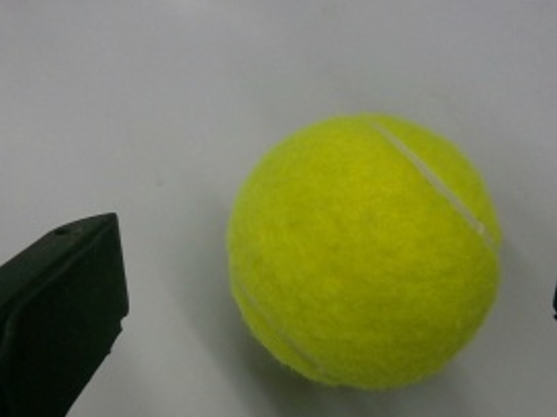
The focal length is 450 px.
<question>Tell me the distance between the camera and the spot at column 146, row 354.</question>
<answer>138 mm</answer>
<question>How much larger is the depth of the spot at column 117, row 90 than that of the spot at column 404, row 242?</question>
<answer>88 mm</answer>
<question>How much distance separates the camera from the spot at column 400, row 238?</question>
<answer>81 mm</answer>
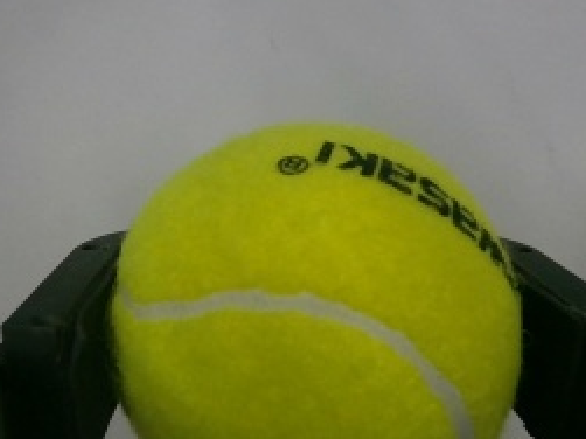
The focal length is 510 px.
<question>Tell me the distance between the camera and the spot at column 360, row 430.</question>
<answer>60 mm</answer>
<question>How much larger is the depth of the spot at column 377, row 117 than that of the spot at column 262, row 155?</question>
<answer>87 mm</answer>
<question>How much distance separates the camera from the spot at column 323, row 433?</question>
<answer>60 mm</answer>
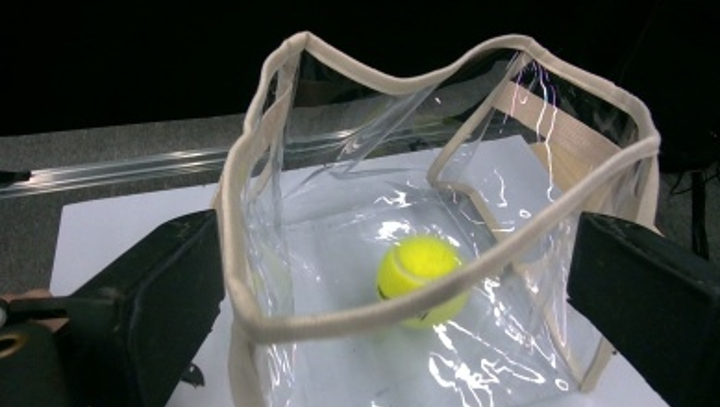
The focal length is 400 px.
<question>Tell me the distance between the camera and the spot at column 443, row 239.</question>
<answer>392 mm</answer>
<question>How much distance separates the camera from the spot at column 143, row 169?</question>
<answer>1268 mm</answer>
